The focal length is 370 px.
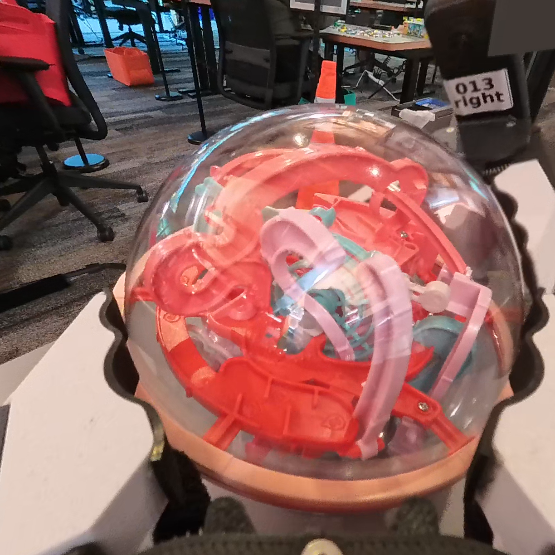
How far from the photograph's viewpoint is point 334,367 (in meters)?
0.100

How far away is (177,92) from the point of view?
12.743 ft

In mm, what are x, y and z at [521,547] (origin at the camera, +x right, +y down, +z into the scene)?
(41, 45, 52)

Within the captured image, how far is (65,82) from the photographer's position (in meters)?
1.509

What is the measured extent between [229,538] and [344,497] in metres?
0.054

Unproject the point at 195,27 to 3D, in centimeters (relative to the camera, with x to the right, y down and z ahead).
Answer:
(-70.4, -223.7, 369.1)

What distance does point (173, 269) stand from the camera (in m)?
0.119

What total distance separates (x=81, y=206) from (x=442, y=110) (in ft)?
5.429

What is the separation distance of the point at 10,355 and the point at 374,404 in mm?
1413

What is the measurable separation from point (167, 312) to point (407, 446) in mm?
82

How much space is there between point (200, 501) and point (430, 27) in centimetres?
28.7

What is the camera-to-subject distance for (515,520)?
53mm

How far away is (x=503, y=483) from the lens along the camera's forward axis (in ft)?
0.184

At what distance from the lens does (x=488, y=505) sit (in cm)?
6.0

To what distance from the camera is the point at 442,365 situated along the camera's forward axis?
101 mm

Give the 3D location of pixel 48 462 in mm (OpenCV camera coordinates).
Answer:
(-41, 34, 69)

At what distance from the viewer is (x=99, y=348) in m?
0.099
